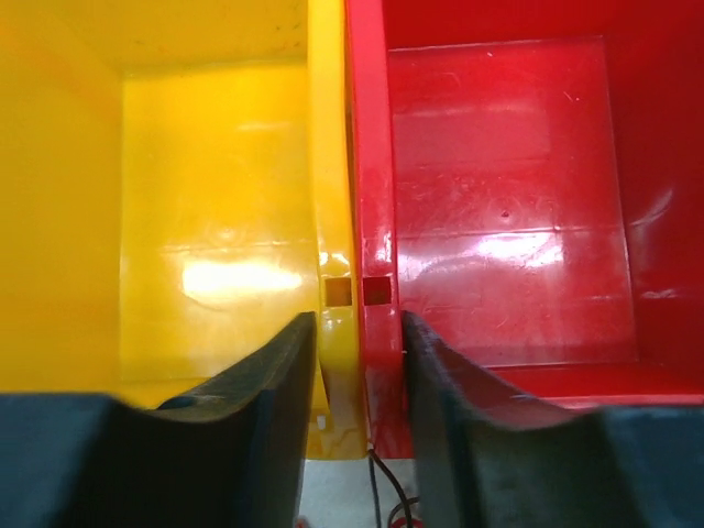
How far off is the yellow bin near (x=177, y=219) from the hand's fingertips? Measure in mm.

99 millimetres

